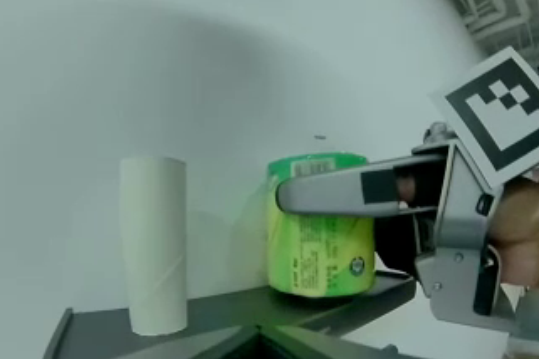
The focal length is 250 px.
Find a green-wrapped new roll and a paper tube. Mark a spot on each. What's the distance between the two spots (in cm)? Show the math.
Green-wrapped new roll: at (316, 257), depth ≈ 17.3 cm
Paper tube: at (151, 183), depth ≈ 13.4 cm
Difference across the image ≈ 11.1 cm
Depth difference = 17.3 - 13.4 = 3.9 cm
Total distance = √(difference across the image² + depth difference²) = √(11.1² + 3.9²) = 11.8 cm
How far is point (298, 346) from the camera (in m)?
0.086
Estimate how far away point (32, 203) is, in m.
0.145
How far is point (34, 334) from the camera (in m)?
0.134
